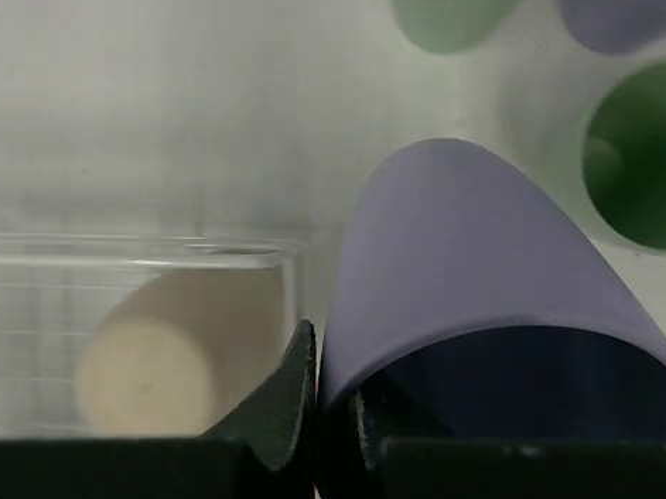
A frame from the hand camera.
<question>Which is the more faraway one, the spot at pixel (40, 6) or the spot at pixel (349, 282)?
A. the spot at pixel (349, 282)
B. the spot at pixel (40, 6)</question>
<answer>B</answer>
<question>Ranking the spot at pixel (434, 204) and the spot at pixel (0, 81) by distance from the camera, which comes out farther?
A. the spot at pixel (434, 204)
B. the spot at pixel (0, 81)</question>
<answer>B</answer>
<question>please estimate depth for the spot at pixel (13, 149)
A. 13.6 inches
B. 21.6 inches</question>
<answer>A</answer>
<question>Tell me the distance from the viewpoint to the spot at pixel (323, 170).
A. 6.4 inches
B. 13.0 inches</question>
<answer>B</answer>
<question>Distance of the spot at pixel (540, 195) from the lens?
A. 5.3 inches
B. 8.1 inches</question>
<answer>A</answer>
